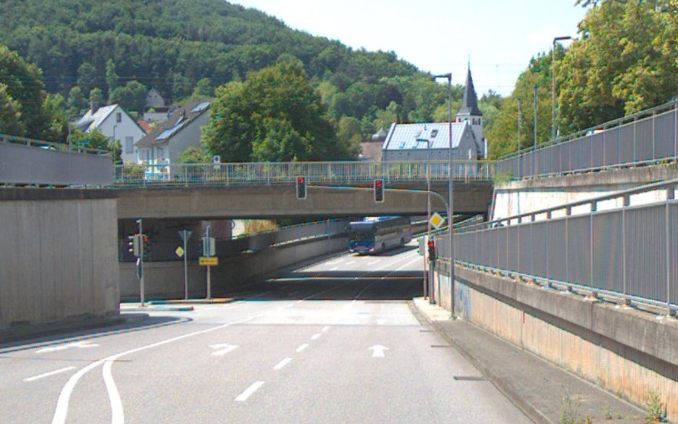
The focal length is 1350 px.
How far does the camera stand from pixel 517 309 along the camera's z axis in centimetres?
2797

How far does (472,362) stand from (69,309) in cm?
2146

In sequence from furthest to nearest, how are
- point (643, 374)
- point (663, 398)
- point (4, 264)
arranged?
point (4, 264) > point (643, 374) > point (663, 398)

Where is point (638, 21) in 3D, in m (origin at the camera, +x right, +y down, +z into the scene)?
(9.69, -5.89, 43.72)

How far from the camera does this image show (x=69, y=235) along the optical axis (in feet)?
142

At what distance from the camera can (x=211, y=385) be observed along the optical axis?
18818 millimetres

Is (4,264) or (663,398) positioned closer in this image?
(663,398)

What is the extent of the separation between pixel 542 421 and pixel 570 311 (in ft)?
17.8

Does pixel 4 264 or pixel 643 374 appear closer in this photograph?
pixel 643 374

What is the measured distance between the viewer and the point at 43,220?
39925 millimetres

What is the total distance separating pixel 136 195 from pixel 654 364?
225 feet

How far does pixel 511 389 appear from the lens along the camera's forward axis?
59.4ft

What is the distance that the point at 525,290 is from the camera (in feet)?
82.7

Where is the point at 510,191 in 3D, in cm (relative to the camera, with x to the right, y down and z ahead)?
(843, -97, 6610)

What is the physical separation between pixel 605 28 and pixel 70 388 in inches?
1324

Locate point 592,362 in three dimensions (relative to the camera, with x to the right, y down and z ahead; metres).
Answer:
(3.42, 1.92, 17.99)

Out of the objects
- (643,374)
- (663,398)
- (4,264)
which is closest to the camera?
(663,398)

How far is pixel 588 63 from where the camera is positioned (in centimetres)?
4711

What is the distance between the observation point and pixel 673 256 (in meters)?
13.1

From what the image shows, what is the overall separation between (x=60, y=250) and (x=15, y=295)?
17.7ft

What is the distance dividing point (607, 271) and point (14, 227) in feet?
76.2

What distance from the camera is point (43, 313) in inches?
1558
